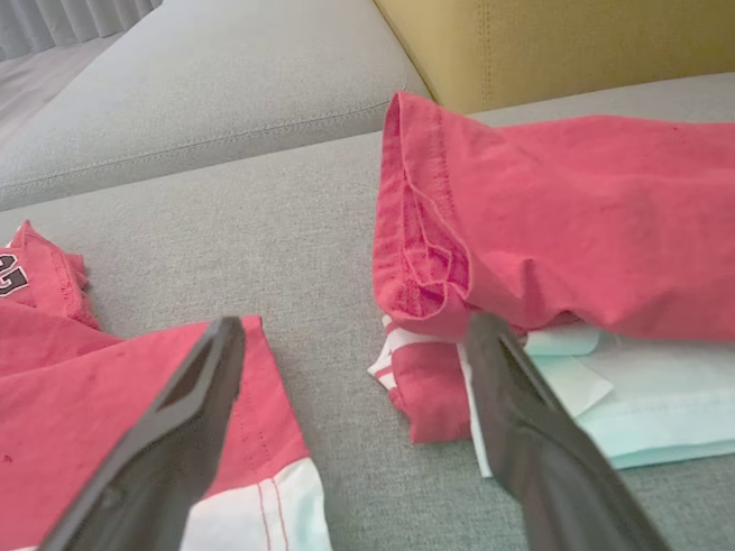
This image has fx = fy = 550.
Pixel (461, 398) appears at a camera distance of 18 cm.
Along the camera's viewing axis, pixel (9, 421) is 18 cm out.
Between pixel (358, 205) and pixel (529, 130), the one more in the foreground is pixel (529, 130).
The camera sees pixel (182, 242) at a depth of 31 cm.
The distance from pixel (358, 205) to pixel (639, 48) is 37 cm.
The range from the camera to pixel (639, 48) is 51 cm.
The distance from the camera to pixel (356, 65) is 66 cm.
